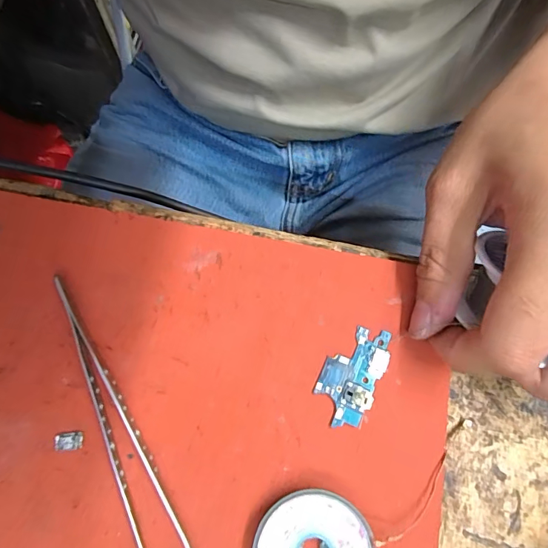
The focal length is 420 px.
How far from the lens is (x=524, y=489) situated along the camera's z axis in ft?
0.589

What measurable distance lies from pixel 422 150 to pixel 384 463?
26.7cm

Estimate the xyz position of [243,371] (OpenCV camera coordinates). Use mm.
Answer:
(-13, 43, 185)

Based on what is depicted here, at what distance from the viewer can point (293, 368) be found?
186 millimetres

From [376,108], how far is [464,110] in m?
0.092

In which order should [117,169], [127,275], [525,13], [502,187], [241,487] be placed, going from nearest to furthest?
[502,187] → [241,487] → [127,275] → [525,13] → [117,169]

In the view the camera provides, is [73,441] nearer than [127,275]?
Yes

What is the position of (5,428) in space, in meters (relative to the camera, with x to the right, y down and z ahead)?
(-0.112, 0.064, 0.175)

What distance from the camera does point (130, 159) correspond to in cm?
39.3

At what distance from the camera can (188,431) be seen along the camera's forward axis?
0.178m

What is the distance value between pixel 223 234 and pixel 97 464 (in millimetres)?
112

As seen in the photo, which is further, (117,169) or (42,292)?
(117,169)

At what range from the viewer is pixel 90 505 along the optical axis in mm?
168

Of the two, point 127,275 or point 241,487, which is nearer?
point 241,487

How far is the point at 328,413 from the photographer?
0.591 ft

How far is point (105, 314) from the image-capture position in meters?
0.189

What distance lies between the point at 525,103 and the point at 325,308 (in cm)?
11.1

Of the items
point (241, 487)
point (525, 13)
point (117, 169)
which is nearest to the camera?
point (241, 487)

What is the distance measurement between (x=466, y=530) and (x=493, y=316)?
3.80 inches

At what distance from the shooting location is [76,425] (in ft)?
0.578

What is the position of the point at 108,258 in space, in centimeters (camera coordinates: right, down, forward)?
(-7.7, -0.7, 19.7)

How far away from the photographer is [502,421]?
187 millimetres

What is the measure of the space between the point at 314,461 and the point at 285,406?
0.025 metres
